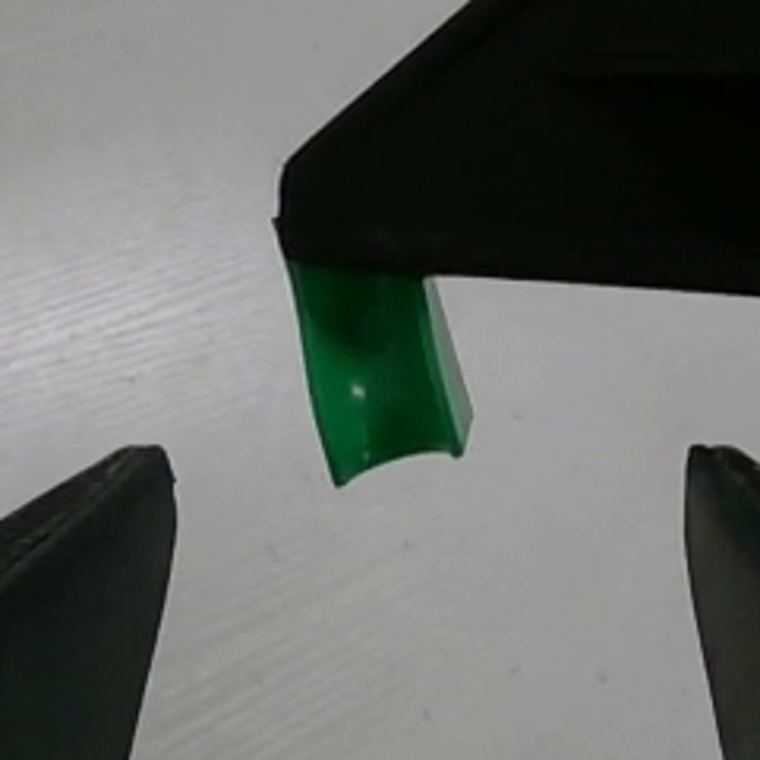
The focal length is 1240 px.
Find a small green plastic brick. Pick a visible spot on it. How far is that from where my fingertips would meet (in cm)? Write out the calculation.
Where the fingertips would meet: pixel (421, 471), depth ≈ 14.9 cm
Small green plastic brick: pixel (386, 389), depth ≈ 14.8 cm
Forward = object depth - fingertip depth = 14.8 - 14.9 = -0.1 cm
Right of the fingertips ≈ -0.4 cm
Down from the fingertips ≈ -1.0 cm
Total distance = √(forward² + right² + down²) = √((-0.1)² + (-0.4)² + (-1.0)²) = 1.1 cm
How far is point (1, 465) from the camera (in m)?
0.328
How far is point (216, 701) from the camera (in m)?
0.338
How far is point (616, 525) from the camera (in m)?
0.430
